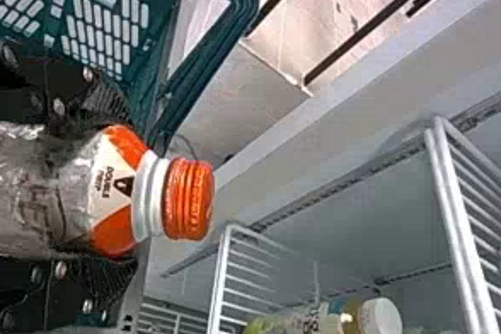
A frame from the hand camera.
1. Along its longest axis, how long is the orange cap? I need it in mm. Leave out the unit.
36
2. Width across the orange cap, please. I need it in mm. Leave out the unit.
23
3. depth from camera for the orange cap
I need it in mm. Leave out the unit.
169
